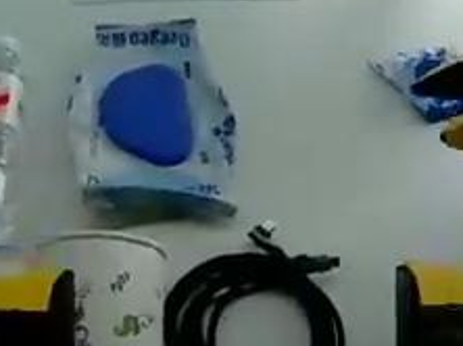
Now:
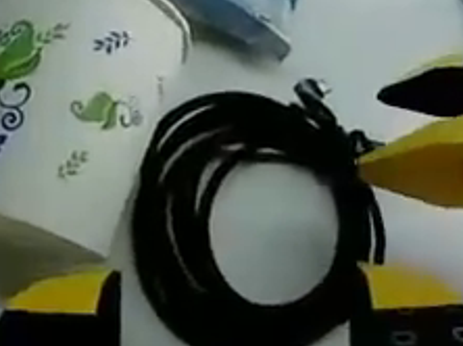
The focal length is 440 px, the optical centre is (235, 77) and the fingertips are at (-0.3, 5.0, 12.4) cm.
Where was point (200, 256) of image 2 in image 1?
out of view
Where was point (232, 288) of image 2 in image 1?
out of view
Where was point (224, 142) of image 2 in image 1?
[213, 290]
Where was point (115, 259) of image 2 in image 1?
out of view
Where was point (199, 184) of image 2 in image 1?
[203, 325]
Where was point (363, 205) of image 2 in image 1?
[323, 303]
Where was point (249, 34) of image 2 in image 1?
[201, 208]
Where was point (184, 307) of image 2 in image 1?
out of view
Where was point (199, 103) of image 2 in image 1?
[185, 277]
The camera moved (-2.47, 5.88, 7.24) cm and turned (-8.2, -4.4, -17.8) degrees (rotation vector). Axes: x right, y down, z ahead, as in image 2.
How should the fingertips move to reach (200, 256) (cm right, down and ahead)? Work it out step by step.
Match in image 1: out of view, so can't triangulate
Depth by eye ≈ 14.3 cm
Right of the camera ≈ -1.2 cm
Down from the camera ≈ 6.2 cm
Offset = (right, down, depth) - fingertips = (-1.2, 6.2, 14.3) - (-0.3, 5.0, 12.4) = (-0.9, 1.2, 1.9) cm
Would the fingertips close on that exact spot? no
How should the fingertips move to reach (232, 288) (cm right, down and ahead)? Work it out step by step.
Match in image 1: out of view, so can't triangulate
Depth by eye ≈ 14.3 cm
Right of the camera ≈ -0.1 cm
Down from the camera ≈ 7.4 cm
Offset = (right, down, depth) - fingertips = (-0.1, 7.4, 14.3) - (-0.3, 5.0, 12.4) = (0.2, 2.4, 1.9) cm
Would the fingertips close on that exact spot? no
